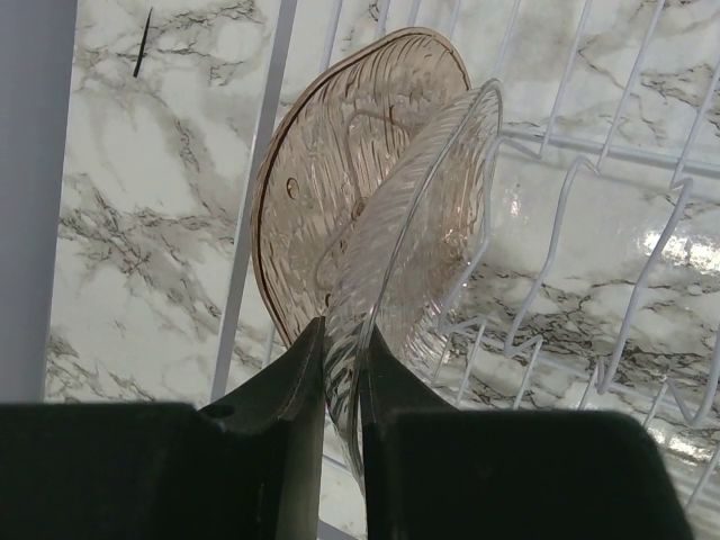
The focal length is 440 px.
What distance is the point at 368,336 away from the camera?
0.120 m

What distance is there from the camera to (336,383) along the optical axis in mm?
118

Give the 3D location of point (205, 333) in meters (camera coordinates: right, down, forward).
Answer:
(-0.122, 0.045, 0.341)

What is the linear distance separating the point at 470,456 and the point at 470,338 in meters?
0.242

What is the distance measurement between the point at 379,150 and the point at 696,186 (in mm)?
158

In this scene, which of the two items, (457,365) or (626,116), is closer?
(626,116)

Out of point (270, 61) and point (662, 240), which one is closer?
point (662, 240)

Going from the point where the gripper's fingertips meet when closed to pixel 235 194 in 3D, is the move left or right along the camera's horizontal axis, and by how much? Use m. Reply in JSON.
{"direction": "left", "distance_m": 0.084}

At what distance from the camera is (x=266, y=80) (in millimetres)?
291

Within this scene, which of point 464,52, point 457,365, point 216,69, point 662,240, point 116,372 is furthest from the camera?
point 116,372

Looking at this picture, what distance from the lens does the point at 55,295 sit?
0.400 m

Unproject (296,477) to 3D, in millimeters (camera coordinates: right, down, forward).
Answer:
(-11, 34, 73)

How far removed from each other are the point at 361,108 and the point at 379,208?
6.4 cm

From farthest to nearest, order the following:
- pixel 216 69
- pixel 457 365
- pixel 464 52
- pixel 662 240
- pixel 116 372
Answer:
1. pixel 116 372
2. pixel 216 69
3. pixel 457 365
4. pixel 464 52
5. pixel 662 240

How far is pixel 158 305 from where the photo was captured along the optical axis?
35.5 centimetres

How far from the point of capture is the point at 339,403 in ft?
0.380

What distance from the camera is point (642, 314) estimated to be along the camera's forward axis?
23.0 centimetres

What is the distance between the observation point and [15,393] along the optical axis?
0.448 m

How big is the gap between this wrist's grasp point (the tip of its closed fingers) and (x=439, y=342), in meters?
0.133

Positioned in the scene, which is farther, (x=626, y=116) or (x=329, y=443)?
(x=329, y=443)

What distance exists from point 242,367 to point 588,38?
0.301 m

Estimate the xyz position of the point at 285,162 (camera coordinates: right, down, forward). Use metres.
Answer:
(-0.025, -0.036, 0.140)

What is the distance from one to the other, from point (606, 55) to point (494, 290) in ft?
0.438

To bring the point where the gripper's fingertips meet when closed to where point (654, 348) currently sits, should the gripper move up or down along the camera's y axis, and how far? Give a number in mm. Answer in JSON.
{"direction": "down", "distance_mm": 20}

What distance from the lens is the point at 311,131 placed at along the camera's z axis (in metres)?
0.147

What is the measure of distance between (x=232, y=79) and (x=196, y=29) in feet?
0.151

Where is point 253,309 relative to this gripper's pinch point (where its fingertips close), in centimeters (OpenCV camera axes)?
(-7.3, 0.6, 17.2)
